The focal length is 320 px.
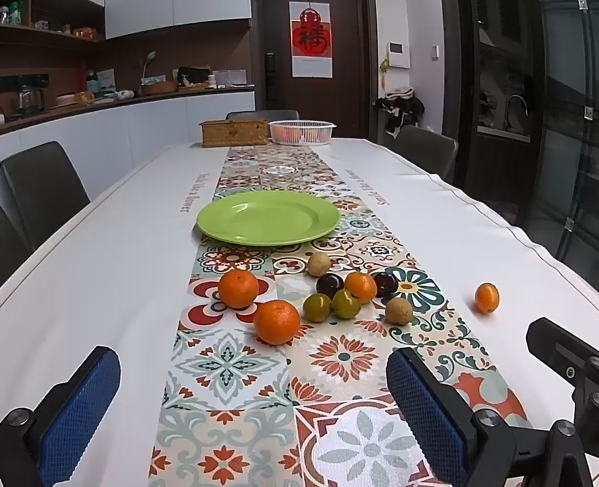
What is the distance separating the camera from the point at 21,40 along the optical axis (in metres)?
0.980

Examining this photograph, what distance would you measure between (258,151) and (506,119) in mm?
2667

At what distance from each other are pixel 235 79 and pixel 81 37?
1169mm

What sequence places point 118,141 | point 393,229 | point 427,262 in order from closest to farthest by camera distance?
point 427,262
point 393,229
point 118,141

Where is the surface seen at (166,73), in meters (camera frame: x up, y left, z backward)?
(1.293, 0.949, -2.032)

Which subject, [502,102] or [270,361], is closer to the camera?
[270,361]

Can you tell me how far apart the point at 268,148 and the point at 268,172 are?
0.340 m

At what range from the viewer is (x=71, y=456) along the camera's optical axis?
0.055 m

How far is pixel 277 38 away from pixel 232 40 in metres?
0.411

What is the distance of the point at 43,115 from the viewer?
97.2 centimetres

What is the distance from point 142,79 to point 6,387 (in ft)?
7.963

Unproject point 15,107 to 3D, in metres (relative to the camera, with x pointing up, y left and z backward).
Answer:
(0.770, 1.476, -1.114)

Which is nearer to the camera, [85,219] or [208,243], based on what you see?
[208,243]

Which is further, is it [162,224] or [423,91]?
[423,91]

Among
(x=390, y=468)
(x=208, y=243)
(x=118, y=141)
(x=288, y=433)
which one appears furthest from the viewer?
(x=118, y=141)

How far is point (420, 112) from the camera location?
2181 mm

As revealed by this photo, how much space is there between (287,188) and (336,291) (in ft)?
1.303

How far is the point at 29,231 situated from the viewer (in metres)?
0.783

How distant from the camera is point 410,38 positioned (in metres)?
2.143

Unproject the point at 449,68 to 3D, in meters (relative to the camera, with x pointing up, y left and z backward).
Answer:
(1.143, -1.030, -1.751)

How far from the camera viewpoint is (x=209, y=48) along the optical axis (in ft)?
6.604

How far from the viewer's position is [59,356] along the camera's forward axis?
23.1cm

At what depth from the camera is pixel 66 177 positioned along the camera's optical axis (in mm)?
1010
